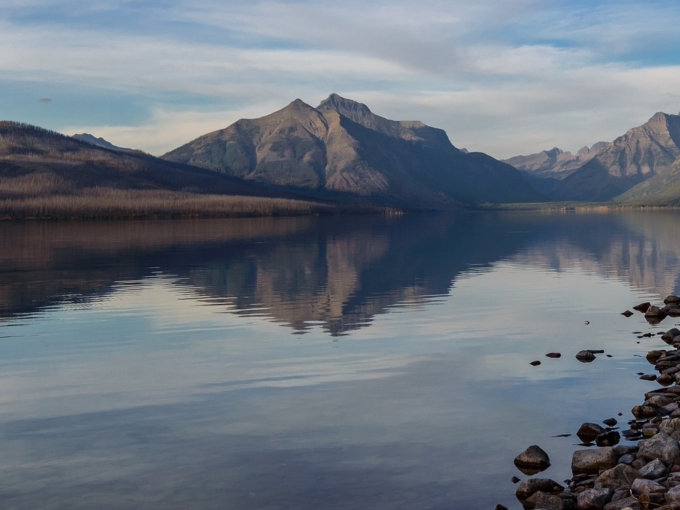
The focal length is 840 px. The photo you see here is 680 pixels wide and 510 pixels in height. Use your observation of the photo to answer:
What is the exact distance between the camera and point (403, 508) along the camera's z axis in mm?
14573

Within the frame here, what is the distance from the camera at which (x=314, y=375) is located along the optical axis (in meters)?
26.5

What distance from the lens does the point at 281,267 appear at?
75522 millimetres

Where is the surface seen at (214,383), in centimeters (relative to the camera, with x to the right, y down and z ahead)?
(-377, 386, 2555)

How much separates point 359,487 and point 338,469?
1166 mm

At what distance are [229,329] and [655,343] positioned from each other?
17654mm

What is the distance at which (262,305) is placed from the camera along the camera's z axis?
151 ft

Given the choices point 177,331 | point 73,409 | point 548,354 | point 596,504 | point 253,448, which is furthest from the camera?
point 177,331

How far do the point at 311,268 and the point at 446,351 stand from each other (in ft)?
148

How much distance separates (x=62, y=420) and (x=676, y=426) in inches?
571

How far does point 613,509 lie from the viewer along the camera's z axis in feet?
43.2

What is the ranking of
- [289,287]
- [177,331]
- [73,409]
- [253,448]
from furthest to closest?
[289,287], [177,331], [73,409], [253,448]

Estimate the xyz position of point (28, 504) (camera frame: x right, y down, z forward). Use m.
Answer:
(-5.55, 4.44, 15.27)

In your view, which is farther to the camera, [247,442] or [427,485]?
[247,442]

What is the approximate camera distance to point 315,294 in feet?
172

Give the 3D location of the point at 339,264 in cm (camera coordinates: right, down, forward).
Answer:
(-2, 83, 7967)

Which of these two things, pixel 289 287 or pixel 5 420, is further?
pixel 289 287

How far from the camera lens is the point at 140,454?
18191mm

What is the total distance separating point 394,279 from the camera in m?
63.1

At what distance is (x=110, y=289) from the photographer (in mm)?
54518

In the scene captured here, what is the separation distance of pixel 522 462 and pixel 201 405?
9548mm

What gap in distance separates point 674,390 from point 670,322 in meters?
15.6

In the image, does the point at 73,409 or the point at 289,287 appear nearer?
the point at 73,409
